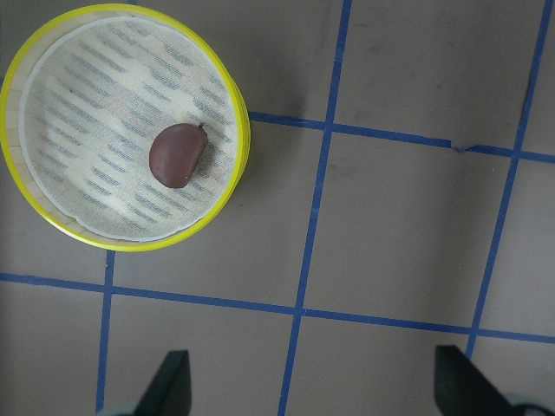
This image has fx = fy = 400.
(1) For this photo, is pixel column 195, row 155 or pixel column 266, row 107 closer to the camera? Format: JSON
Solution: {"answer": "pixel column 195, row 155"}
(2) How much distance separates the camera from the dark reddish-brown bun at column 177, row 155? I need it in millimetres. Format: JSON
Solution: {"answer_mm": 378}
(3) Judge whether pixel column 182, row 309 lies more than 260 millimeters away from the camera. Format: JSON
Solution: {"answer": true}
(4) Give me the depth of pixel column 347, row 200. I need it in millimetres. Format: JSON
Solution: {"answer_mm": 502}
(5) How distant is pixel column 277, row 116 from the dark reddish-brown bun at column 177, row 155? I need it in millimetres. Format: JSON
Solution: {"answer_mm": 152}
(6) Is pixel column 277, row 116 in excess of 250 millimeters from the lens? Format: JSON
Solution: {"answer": true}
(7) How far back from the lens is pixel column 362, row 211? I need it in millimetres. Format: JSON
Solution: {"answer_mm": 504}
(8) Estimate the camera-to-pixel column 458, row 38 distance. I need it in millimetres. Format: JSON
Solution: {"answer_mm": 473}
